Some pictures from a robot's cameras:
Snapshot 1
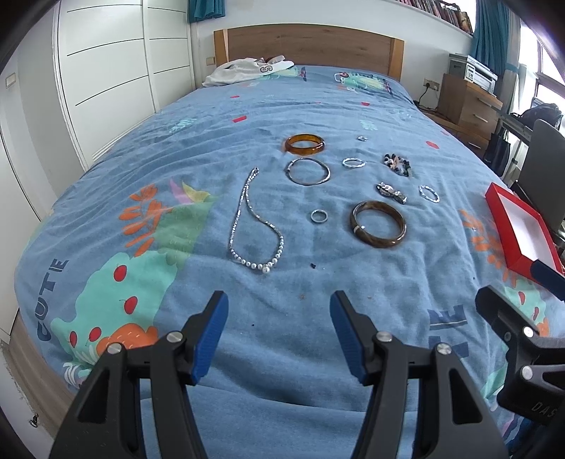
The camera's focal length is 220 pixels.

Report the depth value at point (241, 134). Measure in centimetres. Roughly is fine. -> 42 centimetres
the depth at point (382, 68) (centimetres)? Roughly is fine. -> 121 centimetres
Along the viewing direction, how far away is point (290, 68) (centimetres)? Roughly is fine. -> 114 centimetres
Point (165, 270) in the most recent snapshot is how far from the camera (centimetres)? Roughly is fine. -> 21 centimetres
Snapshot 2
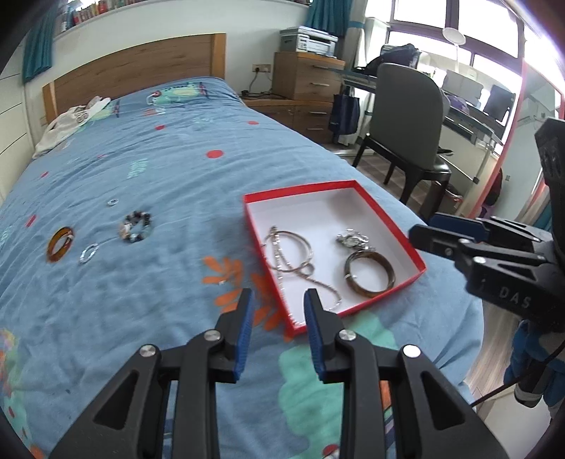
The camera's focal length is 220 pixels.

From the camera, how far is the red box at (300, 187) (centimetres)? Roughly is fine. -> 34 centimetres
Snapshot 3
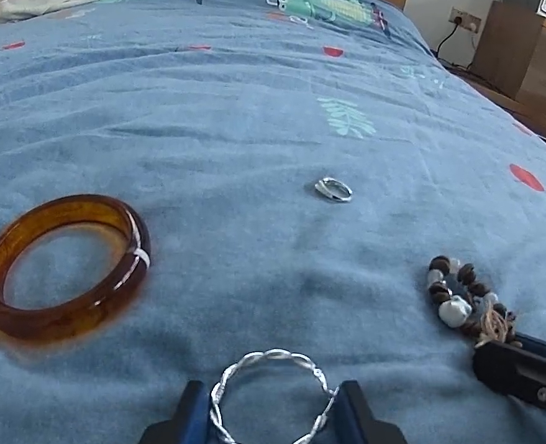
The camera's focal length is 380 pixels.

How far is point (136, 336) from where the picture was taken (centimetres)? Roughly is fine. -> 12 centimetres
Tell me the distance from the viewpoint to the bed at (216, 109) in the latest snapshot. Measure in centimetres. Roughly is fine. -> 28 centimetres
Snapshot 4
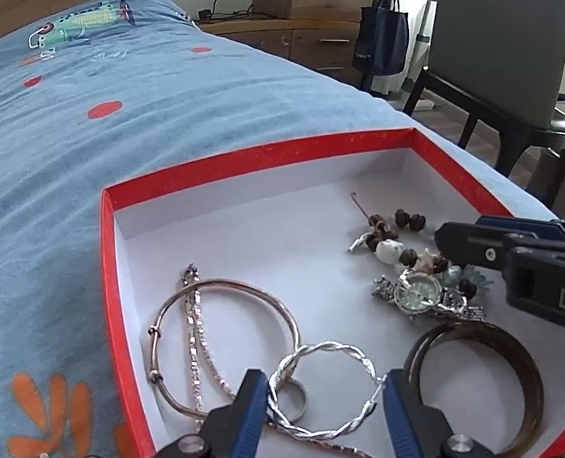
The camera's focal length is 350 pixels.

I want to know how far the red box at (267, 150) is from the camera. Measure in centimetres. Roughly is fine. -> 20 centimetres
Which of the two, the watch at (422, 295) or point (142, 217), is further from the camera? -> point (142, 217)
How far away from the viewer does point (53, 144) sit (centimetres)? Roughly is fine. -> 29 centimetres
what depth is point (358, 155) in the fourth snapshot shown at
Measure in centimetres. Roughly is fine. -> 22 centimetres
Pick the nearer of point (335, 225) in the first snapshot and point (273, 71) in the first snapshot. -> point (335, 225) in the first snapshot
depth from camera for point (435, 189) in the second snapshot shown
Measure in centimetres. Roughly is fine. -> 107 centimetres
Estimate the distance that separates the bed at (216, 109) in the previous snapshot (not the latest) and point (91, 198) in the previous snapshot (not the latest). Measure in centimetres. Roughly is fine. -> 15 centimetres
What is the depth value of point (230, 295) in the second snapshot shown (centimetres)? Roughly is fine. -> 24 centimetres
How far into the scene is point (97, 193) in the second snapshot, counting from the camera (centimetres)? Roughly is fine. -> 35 centimetres
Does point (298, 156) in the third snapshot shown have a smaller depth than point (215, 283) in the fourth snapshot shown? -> no
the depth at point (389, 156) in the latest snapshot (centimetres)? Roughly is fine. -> 23 centimetres
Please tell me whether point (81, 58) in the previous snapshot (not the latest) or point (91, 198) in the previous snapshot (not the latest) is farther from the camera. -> point (81, 58) in the previous snapshot (not the latest)
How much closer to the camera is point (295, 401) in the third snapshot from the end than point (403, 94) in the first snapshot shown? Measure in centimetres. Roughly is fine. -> 85 centimetres
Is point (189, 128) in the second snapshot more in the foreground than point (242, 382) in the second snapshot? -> no
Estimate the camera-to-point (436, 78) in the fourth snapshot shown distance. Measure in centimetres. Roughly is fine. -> 86 centimetres
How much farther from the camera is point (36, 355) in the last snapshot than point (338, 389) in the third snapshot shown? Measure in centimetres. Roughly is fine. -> 3 centimetres
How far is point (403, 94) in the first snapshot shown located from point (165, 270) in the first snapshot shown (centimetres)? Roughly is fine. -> 157 centimetres
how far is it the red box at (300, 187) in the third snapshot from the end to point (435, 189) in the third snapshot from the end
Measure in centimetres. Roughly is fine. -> 121 centimetres
